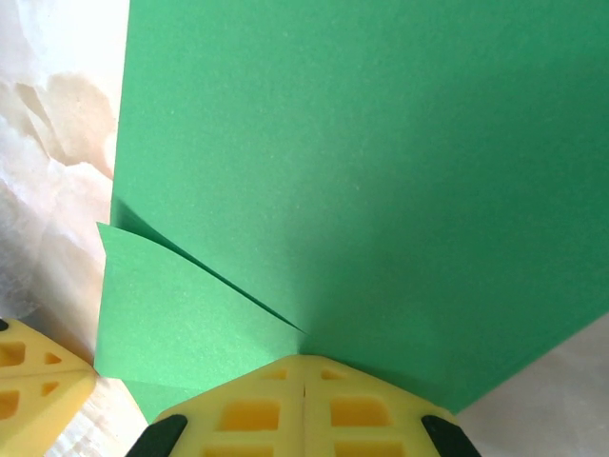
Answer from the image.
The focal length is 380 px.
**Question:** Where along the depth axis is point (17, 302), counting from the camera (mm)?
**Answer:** ~170mm

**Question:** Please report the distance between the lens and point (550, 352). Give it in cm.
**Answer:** ~6.2cm

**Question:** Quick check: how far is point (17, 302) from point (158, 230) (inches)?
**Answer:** ~5.0in

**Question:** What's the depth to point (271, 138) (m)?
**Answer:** ~0.070m

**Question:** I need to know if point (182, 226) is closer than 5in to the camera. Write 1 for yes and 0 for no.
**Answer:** 1

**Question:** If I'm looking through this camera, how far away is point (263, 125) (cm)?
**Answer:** ~6.9cm

